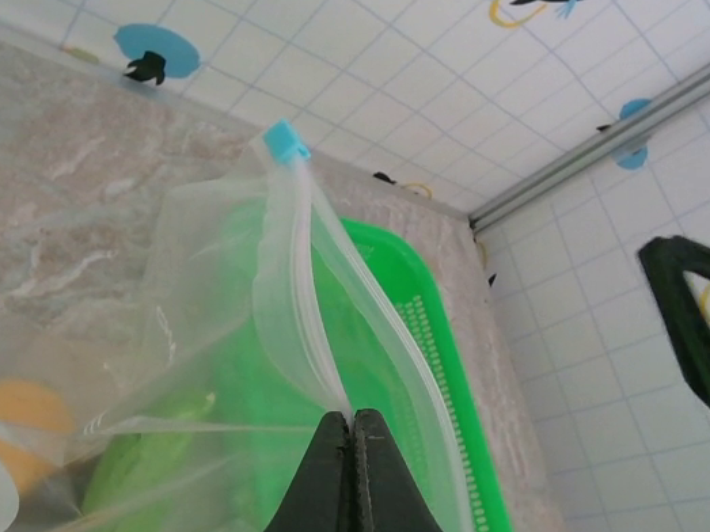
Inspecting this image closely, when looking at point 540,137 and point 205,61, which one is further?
point 540,137

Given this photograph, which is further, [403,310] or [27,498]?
[403,310]

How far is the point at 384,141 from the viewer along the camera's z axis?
0.768m

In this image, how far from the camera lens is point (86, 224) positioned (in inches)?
17.53

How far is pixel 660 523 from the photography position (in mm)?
710

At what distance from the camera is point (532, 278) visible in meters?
0.911

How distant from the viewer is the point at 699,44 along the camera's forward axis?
0.705 meters

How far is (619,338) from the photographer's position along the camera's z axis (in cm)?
79.2

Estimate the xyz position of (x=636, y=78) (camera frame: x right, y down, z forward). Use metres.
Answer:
(0.394, -0.263, 0.742)

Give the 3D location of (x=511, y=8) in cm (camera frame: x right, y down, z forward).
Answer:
(17.8, -29.2, 60.0)

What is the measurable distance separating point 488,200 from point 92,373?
74.7 cm

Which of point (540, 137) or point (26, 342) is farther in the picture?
point (540, 137)

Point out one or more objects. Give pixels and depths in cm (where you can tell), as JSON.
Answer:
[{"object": "whitish zipper", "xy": [303, 295]}, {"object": "cucumber", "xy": [136, 505], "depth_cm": 33.5}, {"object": "orange fruit", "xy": [7, 424], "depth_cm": 32.2}]

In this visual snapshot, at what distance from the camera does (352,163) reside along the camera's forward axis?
79.9 centimetres

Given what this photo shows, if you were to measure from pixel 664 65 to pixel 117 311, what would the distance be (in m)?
0.757

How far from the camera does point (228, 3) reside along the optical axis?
528 millimetres

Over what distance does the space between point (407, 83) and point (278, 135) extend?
548 mm

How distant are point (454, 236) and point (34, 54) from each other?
626mm
